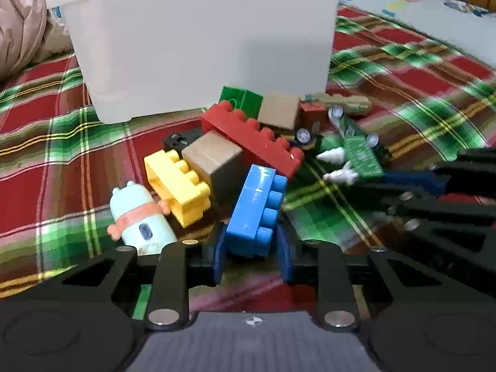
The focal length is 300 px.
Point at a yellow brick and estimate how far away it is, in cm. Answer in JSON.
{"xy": [175, 183], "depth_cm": 17.4}
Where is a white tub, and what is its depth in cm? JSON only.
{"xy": [207, 38], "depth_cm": 22.9}
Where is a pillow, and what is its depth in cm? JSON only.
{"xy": [463, 26], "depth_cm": 45.6}
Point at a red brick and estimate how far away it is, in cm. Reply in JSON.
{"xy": [255, 137], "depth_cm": 18.9}
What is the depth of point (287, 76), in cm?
27.1
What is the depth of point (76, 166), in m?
0.218
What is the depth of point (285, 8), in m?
0.223
